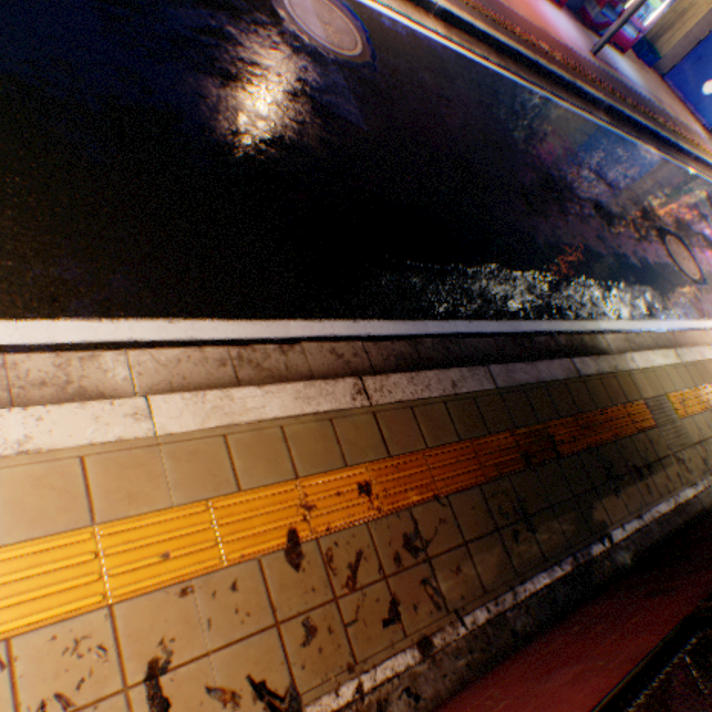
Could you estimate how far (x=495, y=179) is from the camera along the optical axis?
670 cm

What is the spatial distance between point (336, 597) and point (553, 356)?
3.79m

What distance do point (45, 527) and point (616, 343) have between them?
6346 millimetres

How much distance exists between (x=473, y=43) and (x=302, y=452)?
8756mm

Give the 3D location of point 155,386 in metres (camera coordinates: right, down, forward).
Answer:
(-1.12, 0.19, 2.81)

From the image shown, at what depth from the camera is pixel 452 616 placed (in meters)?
2.78

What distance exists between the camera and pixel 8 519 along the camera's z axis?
6.54 feet

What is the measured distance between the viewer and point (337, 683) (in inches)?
89.5

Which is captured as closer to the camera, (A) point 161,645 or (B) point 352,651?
(A) point 161,645

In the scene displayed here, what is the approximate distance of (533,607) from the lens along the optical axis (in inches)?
122

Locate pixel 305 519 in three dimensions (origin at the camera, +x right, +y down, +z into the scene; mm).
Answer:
(-272, 913, 2629)

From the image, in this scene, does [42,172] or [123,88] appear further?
[123,88]

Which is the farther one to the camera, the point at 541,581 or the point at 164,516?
the point at 541,581

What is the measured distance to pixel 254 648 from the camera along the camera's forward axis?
2.18m

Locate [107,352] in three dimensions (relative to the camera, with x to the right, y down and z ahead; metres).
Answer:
(-1.36, 0.00, 2.78)

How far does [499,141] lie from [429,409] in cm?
546

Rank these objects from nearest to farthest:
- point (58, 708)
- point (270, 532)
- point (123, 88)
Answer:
point (58, 708) < point (270, 532) < point (123, 88)

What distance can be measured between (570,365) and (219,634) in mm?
4161

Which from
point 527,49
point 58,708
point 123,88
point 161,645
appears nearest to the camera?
point 58,708

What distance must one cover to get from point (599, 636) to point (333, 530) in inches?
62.1

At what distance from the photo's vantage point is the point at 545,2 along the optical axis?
1301cm

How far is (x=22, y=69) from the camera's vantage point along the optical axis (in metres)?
3.50

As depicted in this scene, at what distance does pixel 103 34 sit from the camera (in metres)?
4.09
